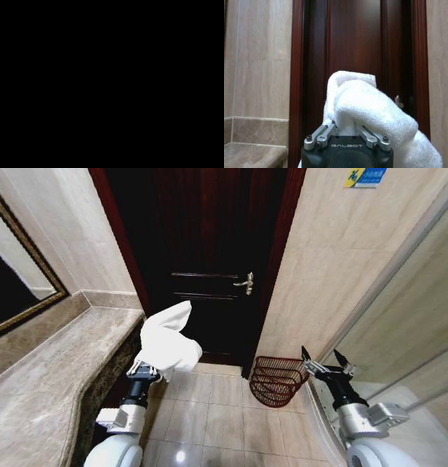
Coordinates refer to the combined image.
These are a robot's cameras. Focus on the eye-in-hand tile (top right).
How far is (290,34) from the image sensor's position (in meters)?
0.754

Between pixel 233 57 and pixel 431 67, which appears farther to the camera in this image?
pixel 233 57

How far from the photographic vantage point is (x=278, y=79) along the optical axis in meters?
0.737

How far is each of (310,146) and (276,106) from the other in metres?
0.702

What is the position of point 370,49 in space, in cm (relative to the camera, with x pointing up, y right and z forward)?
(18.7, 23.8, 80.7)

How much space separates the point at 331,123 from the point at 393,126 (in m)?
0.089

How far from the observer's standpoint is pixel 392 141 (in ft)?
0.498

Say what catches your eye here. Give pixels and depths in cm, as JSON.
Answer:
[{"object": "towel", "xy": [371, 112], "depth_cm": 16.4}]

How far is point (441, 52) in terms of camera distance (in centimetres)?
67.9

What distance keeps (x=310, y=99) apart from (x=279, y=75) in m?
0.234

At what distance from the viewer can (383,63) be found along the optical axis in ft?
2.605

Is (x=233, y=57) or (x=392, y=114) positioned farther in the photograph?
(x=233, y=57)

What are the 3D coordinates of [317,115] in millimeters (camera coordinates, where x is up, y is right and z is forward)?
(-158, -139, 803)

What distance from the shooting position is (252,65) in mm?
752

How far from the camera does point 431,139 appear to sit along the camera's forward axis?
0.651 meters

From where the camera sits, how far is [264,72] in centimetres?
74.5

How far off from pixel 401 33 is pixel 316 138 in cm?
86.8

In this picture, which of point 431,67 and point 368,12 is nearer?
point 431,67
